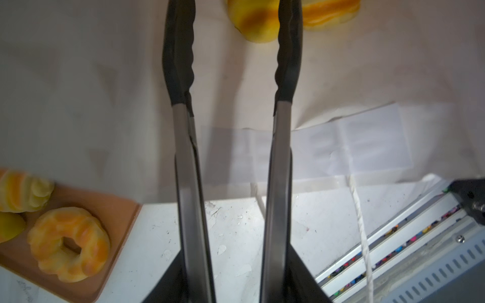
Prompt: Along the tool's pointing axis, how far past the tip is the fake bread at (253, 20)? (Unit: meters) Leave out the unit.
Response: 0.152

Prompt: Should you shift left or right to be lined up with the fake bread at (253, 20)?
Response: right

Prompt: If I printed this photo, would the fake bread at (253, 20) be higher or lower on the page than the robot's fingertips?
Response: higher

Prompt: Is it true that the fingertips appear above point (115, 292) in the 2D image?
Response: yes

